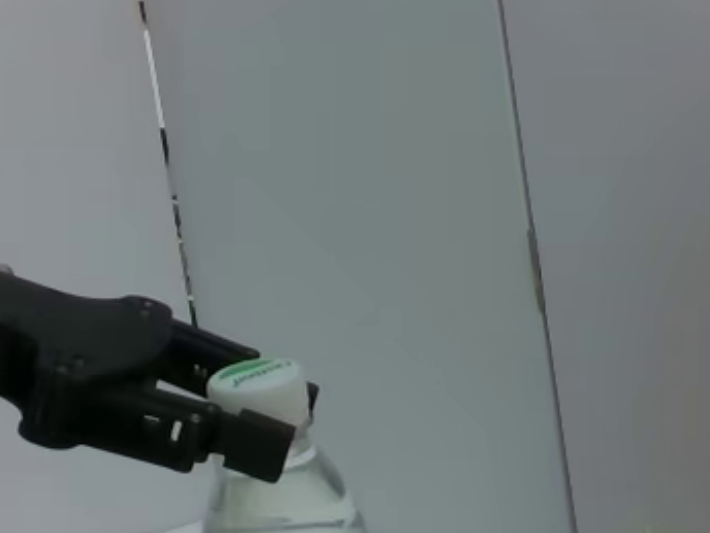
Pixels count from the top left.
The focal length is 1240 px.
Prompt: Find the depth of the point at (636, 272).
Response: ~647 mm

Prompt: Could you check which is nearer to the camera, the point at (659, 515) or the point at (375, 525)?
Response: the point at (659, 515)

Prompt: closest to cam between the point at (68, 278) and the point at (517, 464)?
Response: the point at (517, 464)

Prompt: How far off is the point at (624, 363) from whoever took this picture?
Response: ~666 mm

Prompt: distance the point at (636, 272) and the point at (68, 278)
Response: ~498 mm

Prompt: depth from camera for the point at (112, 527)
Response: ~991 mm

